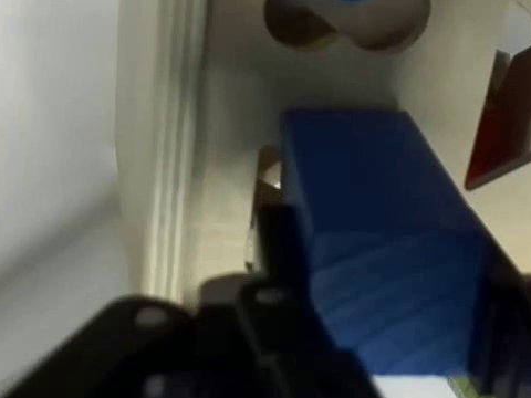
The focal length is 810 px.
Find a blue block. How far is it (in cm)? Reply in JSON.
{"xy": [392, 231], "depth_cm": 14.1}
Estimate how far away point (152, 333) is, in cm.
11.5
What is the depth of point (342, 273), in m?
0.14
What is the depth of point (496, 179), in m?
0.22
